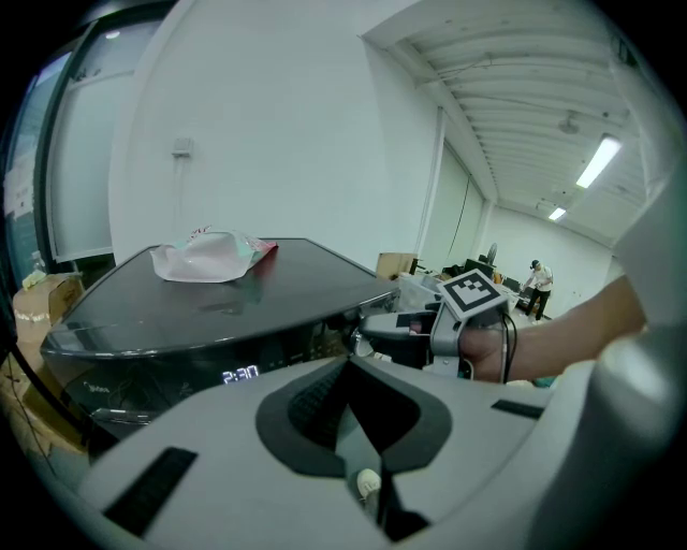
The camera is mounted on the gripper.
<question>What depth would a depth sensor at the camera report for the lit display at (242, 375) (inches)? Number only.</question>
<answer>5.4</answer>
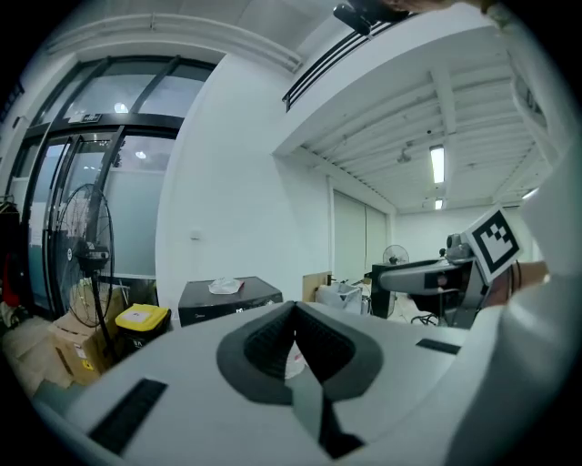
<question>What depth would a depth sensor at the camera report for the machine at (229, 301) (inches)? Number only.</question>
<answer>25.7</answer>
